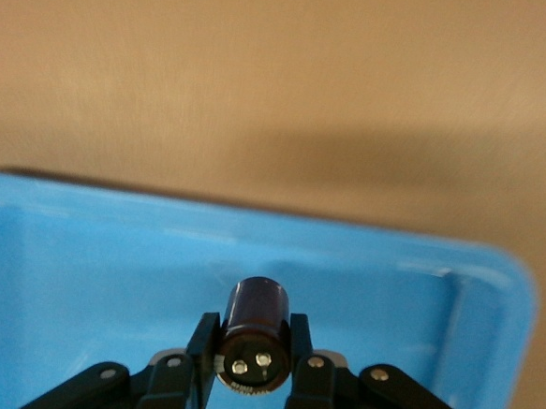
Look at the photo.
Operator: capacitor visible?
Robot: yes
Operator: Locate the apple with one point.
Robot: I don't see the apple anywhere in the frame.
